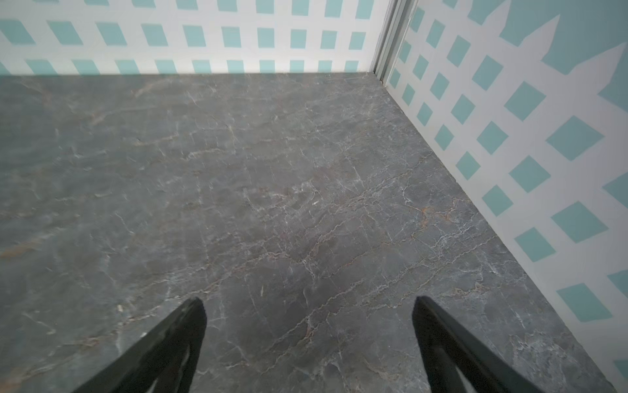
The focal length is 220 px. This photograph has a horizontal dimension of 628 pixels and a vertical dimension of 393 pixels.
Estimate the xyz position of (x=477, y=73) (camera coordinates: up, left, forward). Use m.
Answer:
(0.144, -0.227, 0.295)

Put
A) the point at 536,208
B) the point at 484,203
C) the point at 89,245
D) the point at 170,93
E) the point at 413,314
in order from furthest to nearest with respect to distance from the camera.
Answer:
the point at 170,93
the point at 484,203
the point at 536,208
the point at 89,245
the point at 413,314

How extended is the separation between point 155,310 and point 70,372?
0.05 metres

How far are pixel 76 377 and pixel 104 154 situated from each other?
0.21 meters

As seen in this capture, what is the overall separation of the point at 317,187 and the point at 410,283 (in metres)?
0.13

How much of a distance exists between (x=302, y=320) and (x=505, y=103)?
32.6cm

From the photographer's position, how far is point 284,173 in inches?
10.48

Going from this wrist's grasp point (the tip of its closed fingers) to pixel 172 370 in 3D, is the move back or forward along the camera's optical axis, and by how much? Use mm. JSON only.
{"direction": "back", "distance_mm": 17}

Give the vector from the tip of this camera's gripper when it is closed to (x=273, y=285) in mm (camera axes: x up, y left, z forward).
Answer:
(-29, 30, 96)

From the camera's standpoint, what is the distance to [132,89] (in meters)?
0.33

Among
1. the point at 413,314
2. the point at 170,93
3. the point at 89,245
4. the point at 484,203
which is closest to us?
the point at 413,314

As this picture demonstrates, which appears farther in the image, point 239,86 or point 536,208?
point 239,86

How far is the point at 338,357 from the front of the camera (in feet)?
0.54

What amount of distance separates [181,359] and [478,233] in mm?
287

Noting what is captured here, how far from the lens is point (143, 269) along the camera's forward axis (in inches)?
7.35

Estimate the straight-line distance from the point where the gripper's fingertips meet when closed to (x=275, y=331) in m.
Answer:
0.10

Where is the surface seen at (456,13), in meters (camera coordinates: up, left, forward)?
(0.234, -0.211, 0.315)

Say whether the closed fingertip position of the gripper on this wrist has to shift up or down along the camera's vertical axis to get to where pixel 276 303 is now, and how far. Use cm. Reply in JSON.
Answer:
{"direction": "down", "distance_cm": 4.0}

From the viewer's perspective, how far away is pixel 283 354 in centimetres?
16.3

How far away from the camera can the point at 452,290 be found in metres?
0.20

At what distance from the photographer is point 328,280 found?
0.20 m

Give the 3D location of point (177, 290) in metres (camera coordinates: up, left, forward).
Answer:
(-0.079, 0.108, 0.181)

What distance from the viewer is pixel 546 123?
23.3cm

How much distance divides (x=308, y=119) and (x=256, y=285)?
9.04 inches

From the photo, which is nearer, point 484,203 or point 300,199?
point 300,199

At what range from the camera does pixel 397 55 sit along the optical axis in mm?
441
